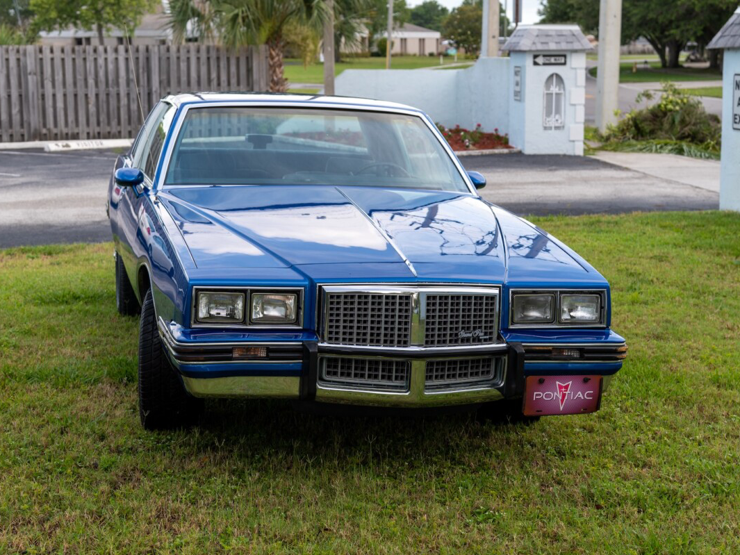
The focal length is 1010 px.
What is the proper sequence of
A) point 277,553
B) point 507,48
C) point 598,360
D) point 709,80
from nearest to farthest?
point 277,553
point 598,360
point 507,48
point 709,80

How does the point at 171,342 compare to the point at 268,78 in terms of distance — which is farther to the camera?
the point at 268,78

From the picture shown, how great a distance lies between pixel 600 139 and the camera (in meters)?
21.6

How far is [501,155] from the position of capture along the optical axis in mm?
19326

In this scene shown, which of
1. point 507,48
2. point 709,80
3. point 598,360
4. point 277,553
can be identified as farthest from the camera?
point 709,80

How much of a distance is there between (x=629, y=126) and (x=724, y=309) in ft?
48.0

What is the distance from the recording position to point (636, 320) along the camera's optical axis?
22.7 feet

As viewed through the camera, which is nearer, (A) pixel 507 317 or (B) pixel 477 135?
(A) pixel 507 317

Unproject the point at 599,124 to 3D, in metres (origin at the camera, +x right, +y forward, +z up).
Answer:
(5.07, 22.21, 3.37)

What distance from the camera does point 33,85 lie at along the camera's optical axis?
2114 cm

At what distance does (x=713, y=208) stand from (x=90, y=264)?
7.90m

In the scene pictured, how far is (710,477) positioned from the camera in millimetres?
4308

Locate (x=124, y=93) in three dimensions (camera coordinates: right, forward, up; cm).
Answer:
(-530, 2172, 398)

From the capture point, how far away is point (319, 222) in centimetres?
471

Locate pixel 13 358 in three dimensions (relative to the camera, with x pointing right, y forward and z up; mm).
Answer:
(-2088, 5884, -472)

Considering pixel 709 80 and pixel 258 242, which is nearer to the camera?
pixel 258 242

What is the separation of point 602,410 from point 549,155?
48.1 ft

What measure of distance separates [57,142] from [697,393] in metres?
17.7

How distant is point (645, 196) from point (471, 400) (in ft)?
34.1

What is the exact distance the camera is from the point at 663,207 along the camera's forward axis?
12887 mm

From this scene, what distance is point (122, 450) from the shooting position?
177 inches

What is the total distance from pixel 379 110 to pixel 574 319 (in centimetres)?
228

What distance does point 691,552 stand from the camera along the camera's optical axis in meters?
3.65
